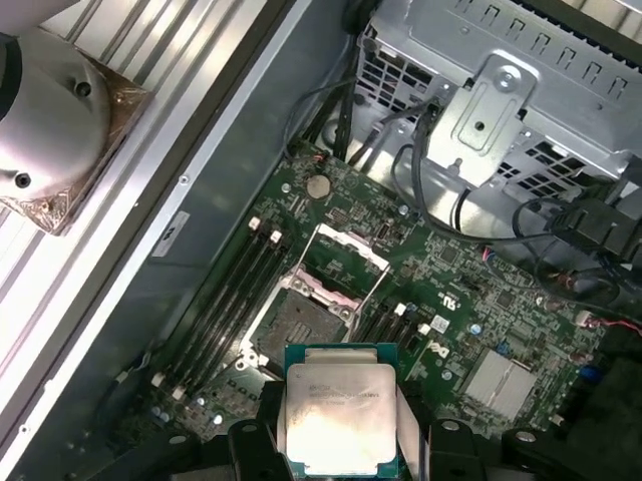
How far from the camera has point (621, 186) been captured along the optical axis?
253 millimetres

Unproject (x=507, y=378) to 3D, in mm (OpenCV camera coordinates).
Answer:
(151, 107, 316)

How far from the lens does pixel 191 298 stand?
33.4 centimetres

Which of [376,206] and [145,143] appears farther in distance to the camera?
[145,143]

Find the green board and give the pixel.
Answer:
(470, 301)

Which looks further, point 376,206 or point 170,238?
point 376,206

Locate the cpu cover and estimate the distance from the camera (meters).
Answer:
(353,247), 0.334 meters

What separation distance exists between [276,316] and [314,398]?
0.177 meters

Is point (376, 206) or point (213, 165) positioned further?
point (376, 206)

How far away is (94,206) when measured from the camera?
36.7 centimetres

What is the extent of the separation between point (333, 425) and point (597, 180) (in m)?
0.245

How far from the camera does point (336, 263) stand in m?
0.333

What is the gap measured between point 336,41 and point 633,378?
325 millimetres

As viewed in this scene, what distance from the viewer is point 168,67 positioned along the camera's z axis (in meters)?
0.375

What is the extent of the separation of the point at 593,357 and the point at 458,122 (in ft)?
0.730

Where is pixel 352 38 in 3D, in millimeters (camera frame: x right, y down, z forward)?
(28, -170, 326)

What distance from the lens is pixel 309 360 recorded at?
0.158 m

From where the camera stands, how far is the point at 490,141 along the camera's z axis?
0.255 m

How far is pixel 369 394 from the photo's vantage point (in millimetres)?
155
